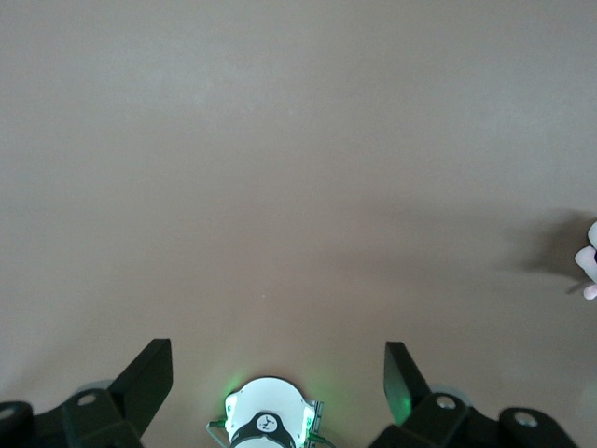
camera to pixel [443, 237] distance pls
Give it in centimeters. About 63.0 cm.
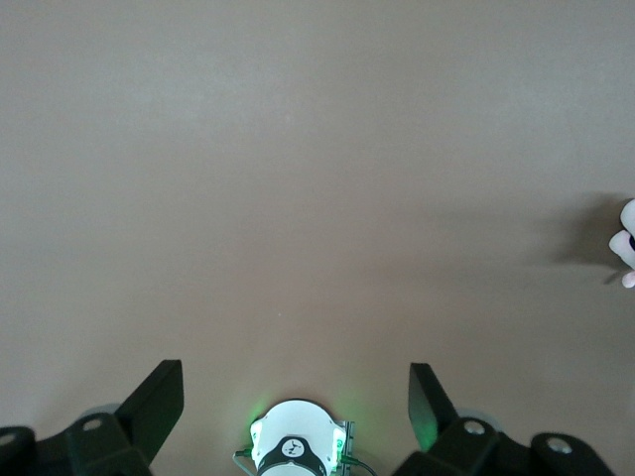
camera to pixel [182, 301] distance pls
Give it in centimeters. About 67.9 cm.
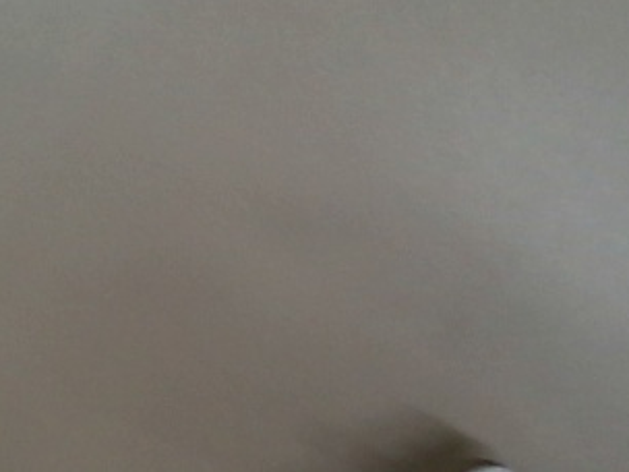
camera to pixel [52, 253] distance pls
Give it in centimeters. About 54.4 cm.
